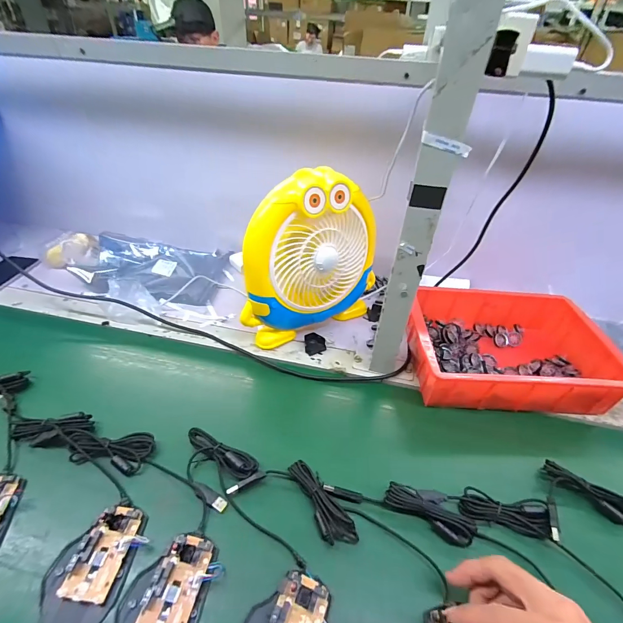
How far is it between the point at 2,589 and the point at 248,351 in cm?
36.6

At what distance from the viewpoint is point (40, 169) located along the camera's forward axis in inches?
30.40

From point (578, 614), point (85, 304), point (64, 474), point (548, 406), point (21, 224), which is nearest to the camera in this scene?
point (578, 614)

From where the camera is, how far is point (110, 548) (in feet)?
1.106

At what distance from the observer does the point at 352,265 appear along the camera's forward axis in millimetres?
575

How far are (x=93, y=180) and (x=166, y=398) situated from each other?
2.201ft

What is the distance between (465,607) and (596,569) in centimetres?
17.5

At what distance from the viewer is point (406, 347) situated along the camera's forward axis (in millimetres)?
594

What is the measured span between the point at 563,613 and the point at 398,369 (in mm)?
326

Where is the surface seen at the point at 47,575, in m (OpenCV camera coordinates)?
(-0.259, 0.258, 0.328)

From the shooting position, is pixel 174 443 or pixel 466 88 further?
pixel 174 443

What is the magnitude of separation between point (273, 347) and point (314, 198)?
0.838ft

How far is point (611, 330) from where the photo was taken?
0.644 metres

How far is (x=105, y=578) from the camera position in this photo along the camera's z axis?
1.057 ft

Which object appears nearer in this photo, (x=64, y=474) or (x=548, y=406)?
(x=64, y=474)

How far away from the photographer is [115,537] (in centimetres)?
34.7

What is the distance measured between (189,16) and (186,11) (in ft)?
0.058

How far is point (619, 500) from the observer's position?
39.3cm

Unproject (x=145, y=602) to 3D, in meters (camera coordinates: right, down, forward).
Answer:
(-0.151, 0.266, 0.305)

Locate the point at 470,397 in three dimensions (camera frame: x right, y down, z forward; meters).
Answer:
(0.229, 0.124, 0.483)

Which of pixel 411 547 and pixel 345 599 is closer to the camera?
pixel 345 599

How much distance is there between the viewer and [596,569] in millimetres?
346

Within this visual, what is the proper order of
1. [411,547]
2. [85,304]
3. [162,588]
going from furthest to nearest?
[85,304], [411,547], [162,588]
